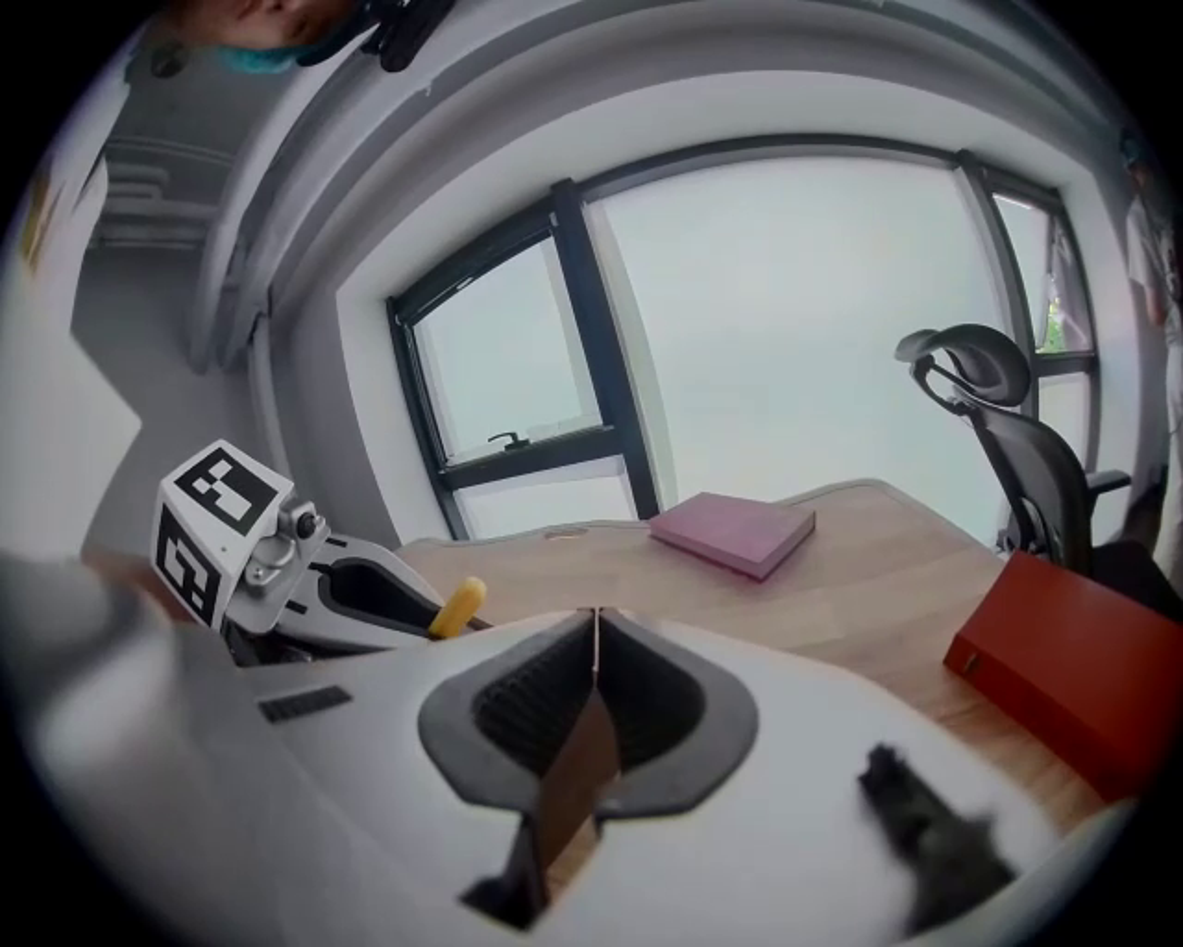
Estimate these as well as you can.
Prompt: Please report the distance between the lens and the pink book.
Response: Approximately 0.360 metres

